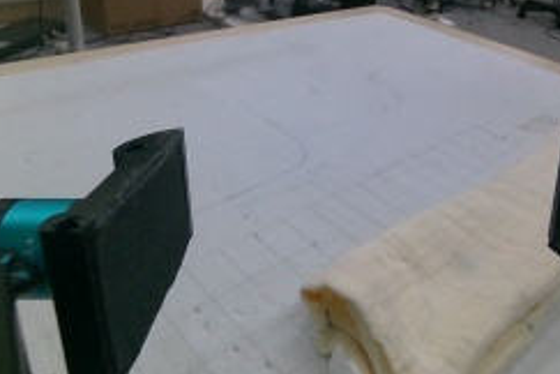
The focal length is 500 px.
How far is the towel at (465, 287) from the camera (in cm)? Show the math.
Physical size ≈ 7.5 cm
Endpoints: (424, 214), (508, 362)
Size in pixels = √((508 − 424)² + (362 − 214)²) = 170 px
Distance = focal length × physical size / size in pixels = 500 × 7.5 / 170 = 22.1 cm
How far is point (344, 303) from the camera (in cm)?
18.2
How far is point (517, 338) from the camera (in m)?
0.209
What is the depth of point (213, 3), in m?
2.771
